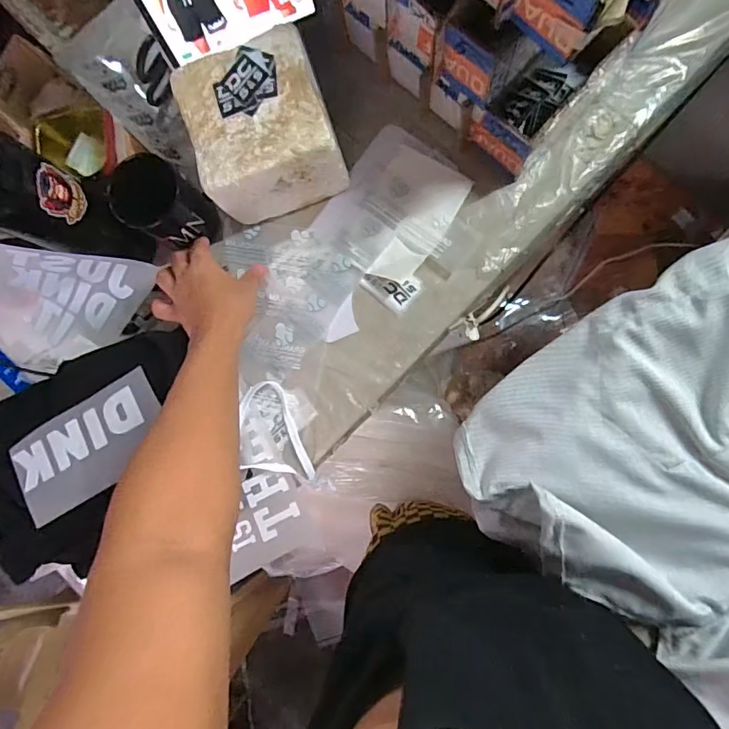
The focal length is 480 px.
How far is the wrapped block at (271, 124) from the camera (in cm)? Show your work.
Edge pixels: (230, 50), (287, 214)
Actual size ≈ 19.0 cm
Apparent size = √((287 − 230)² + (214 − 50)²) = 174 px
Depth = focal length × actual size ÷ apparent size = 480 × 19.0 ÷ 174 = 52.4 cm
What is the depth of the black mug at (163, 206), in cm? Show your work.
Edge pixels: (123, 161), (212, 243)
Actual size ≈ 13.5 cm
Apparent size = √((212 − 123)² + (243 − 161)²) = 121 px
Depth = focal length × actual size ÷ apparent size = 480 × 13.5 ÷ 121 = 53.6 cm
